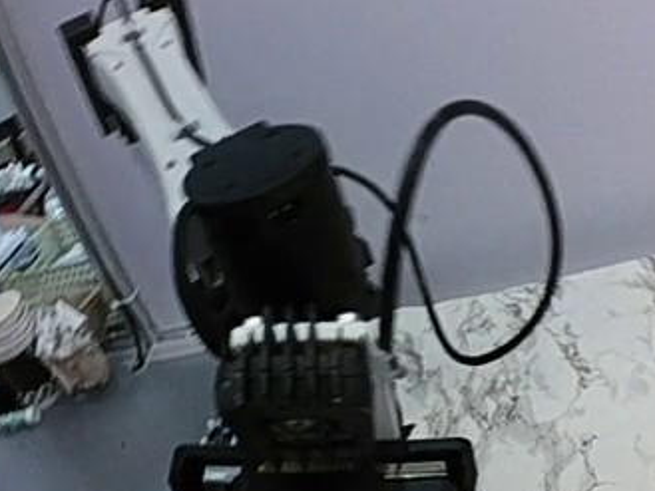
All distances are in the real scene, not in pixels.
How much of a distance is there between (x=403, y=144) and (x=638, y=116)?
0.27 meters

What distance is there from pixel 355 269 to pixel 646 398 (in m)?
0.42

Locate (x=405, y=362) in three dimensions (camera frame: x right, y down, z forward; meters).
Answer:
(0.081, 0.124, 0.714)

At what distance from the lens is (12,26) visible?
0.71 m

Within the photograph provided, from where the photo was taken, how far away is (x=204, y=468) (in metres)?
0.22

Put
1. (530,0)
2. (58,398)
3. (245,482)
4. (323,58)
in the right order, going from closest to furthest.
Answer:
(245,482) < (530,0) < (323,58) < (58,398)

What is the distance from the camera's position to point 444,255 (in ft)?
2.66

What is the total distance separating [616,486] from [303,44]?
0.52 meters

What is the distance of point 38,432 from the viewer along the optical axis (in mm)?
813

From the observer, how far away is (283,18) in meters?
0.69

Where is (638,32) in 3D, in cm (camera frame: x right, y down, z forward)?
(32.6, -22.9, 65.5)

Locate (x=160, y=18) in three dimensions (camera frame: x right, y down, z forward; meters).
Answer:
(-0.114, -0.151, 0.437)

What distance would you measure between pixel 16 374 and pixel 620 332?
0.72 metres

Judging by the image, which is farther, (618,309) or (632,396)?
(618,309)

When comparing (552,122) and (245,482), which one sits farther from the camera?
(552,122)

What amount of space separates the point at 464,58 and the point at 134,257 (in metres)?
0.47

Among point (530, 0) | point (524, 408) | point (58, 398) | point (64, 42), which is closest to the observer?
point (64, 42)

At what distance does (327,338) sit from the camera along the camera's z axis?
0.16 meters

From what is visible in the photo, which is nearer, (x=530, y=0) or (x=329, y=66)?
(x=530, y=0)

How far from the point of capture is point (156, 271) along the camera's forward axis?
34.02 inches

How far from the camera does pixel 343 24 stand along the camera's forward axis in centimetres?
68.4

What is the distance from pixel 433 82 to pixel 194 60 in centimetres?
31.5

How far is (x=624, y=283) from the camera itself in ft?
2.30
